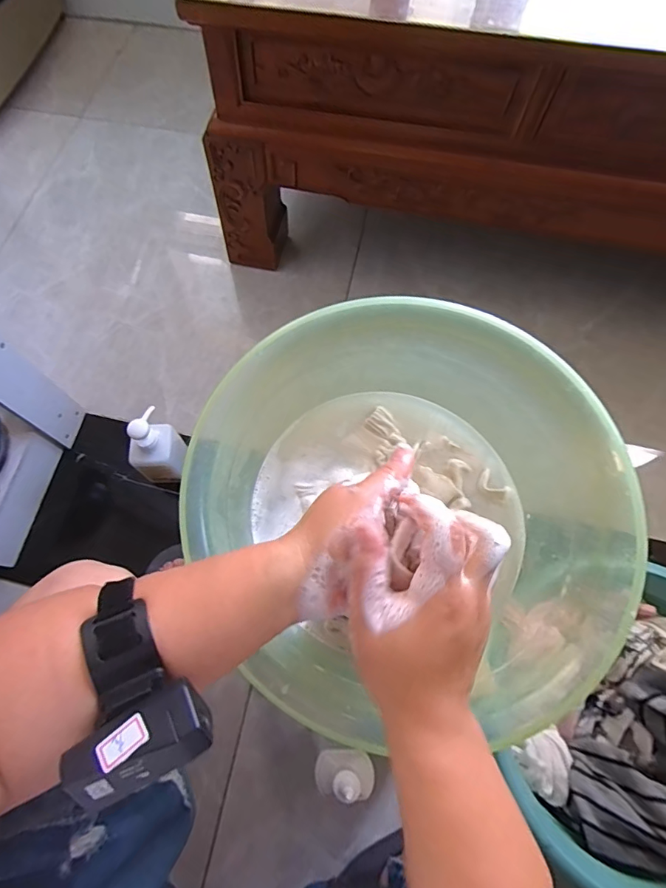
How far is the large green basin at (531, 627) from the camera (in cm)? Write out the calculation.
Opposite edges: (179, 525), (647, 525)
Real span ≈ 44.3 cm
Span in pixels = 647 - 179 = 468 px
Focal length ≈ 470 px
Depth = focal length × real span / span in pixels = 470 × 44.3 / 468 = 44.5 cm
